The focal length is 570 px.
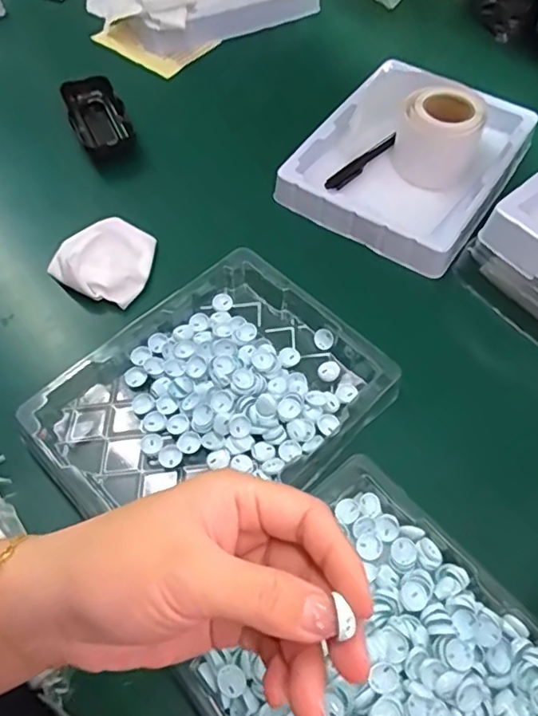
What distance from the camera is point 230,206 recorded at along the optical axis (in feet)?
2.64

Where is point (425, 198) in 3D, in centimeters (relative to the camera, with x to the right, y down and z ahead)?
(14.3, -14.6, 52.4)

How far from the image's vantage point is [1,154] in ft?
3.06

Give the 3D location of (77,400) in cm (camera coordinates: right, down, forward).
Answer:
(-13.9, 3.1, 41.8)

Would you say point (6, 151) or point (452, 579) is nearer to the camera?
point (452, 579)

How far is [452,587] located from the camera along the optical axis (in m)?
0.33

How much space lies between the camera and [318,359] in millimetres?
438

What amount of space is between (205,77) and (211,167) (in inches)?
4.43

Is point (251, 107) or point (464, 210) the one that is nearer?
point (464, 210)

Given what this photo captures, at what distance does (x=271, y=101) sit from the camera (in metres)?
0.78

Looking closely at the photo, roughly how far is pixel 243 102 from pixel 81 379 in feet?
1.66

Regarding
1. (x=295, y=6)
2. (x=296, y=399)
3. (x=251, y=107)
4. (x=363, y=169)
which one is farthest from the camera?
(x=251, y=107)

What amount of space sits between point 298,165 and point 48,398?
0.30 meters

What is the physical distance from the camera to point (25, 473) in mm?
397

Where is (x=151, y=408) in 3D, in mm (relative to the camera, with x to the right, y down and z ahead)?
(-84, 36, 409)

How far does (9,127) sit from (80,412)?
67.4cm

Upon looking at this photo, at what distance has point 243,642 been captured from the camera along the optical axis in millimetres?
235

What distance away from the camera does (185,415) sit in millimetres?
403

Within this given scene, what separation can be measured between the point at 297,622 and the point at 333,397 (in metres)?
0.23

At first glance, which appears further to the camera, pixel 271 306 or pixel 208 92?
pixel 208 92

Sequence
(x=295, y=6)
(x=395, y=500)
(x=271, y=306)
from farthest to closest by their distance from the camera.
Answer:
1. (x=295, y=6)
2. (x=271, y=306)
3. (x=395, y=500)

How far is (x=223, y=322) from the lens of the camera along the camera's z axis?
44.3cm

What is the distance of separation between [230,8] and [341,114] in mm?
223
